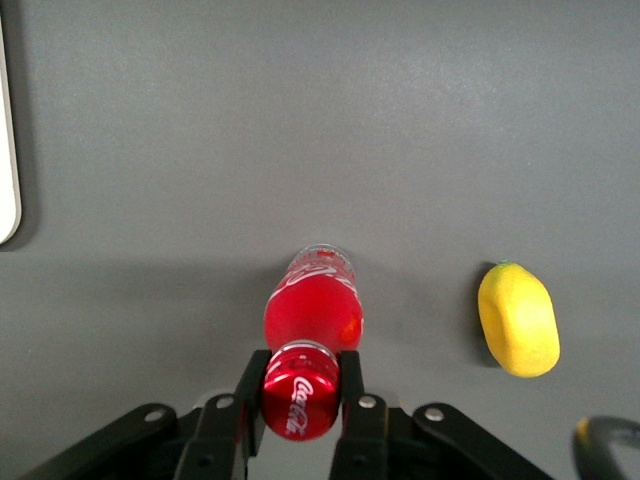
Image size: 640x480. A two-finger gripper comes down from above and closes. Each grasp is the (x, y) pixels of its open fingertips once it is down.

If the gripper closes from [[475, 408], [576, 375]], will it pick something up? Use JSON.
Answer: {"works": false, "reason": "misses"}

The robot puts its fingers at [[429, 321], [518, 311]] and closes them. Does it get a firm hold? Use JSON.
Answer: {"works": false, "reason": "finger_hits_object"}

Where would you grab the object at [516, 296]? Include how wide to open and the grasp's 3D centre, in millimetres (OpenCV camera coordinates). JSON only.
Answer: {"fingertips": [[468, 324], [555, 314]], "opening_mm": 69, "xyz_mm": [145, 61, 297]}

